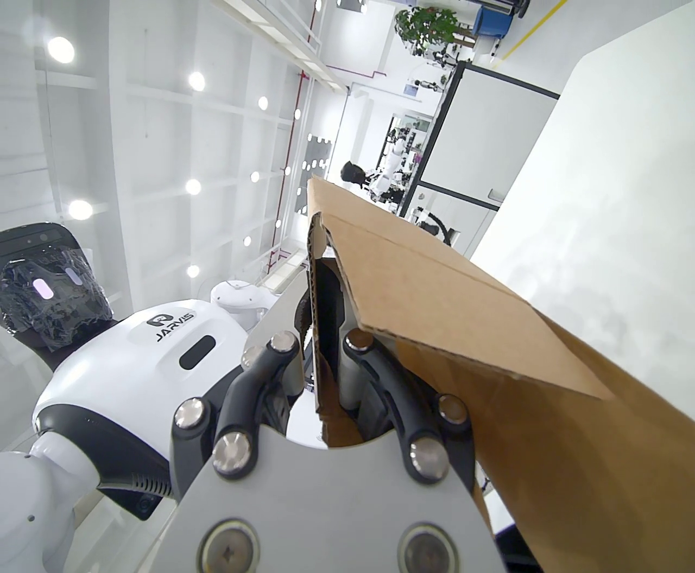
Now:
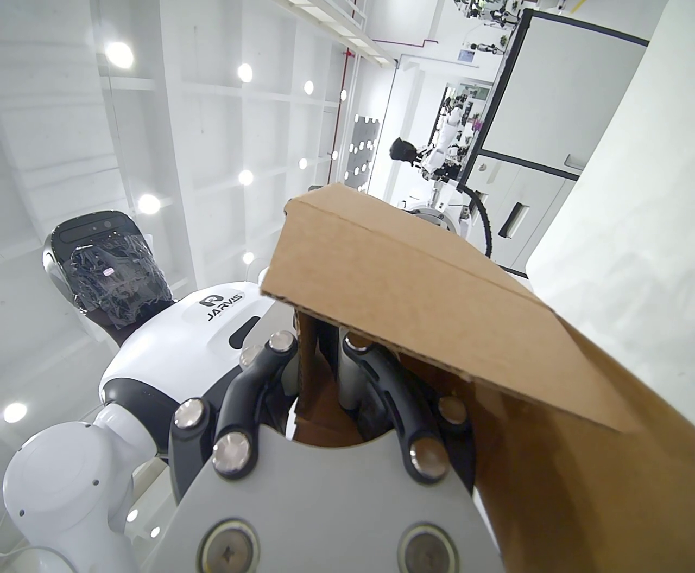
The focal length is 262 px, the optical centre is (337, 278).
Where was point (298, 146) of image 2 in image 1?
[250, 159]
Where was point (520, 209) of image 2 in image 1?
[453, 234]
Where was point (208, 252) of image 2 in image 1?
[146, 265]
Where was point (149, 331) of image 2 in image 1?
[89, 354]
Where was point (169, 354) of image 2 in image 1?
[114, 377]
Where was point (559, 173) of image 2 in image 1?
[483, 205]
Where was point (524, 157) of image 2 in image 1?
[455, 189]
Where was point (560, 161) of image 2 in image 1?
[484, 194]
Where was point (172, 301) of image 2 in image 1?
[114, 321]
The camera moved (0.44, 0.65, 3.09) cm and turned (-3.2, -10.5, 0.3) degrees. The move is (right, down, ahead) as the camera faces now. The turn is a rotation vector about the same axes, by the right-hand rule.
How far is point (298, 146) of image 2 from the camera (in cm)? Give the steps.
In image 1: (250, 159)
Lens distortion: small
Without the rotation = (250, 159) rotated by (3.2, 10.5, -0.3) degrees = (299, 147)
Disparity in x = 299 - 298 = 1 px, too small to triangulate
Depth by eye ≈ 555.8 cm
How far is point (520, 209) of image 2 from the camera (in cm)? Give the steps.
In image 1: (453, 234)
Lens distortion: too large to triangulate
Depth by eye ≈ 82.5 cm
